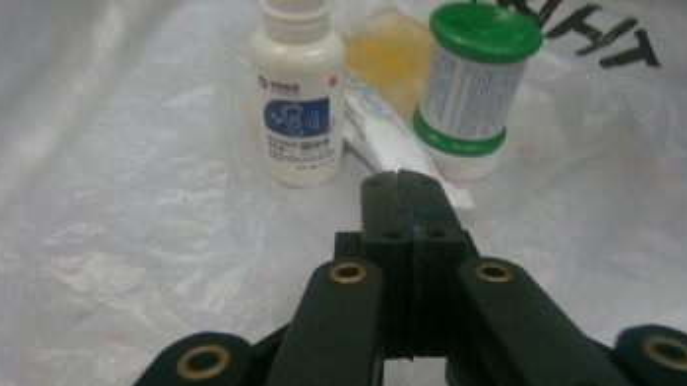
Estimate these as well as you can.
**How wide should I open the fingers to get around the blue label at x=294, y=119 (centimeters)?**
Best guess: 1.2 cm.

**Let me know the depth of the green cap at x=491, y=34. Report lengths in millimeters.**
Approximately 150 mm.

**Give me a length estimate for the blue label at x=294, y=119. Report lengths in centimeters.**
Maybe 2.2 cm.

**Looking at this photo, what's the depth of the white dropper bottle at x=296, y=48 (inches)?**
5.4 in from the camera.

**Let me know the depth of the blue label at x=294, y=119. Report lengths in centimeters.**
Maybe 14.9 cm.

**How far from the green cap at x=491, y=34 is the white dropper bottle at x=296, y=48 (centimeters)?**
Approximately 6.8 cm.

